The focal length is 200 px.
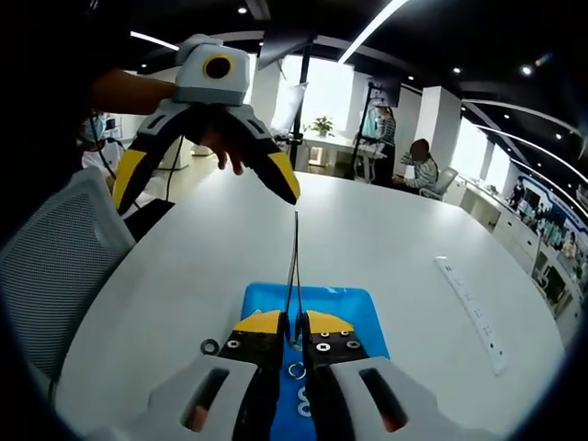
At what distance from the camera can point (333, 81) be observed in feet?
10.53

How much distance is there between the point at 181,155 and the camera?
8.881ft

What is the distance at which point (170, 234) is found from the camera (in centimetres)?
28.9

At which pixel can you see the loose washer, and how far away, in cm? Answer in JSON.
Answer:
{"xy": [210, 346], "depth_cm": 15.2}

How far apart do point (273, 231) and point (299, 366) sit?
23.5 cm

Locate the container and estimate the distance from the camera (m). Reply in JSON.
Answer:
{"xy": [354, 311], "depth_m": 0.185}

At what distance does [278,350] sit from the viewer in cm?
7.0

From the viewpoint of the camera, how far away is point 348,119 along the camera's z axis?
3.57 metres

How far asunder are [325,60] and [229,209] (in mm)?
4396

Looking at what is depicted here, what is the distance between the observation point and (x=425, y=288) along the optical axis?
0.26 m

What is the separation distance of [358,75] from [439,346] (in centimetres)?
461.4

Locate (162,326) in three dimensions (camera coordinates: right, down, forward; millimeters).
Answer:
(-145, 111, 153)

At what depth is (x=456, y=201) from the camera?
2.21m

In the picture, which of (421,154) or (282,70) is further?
(282,70)

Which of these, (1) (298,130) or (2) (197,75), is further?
(1) (298,130)

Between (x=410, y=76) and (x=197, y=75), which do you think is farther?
(x=410, y=76)

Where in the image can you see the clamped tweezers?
(295, 266)

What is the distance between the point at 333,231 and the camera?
1.226ft

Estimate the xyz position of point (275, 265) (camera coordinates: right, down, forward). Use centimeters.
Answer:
(-2.9, 5.7, 27.3)

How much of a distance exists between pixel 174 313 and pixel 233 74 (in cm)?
26.0
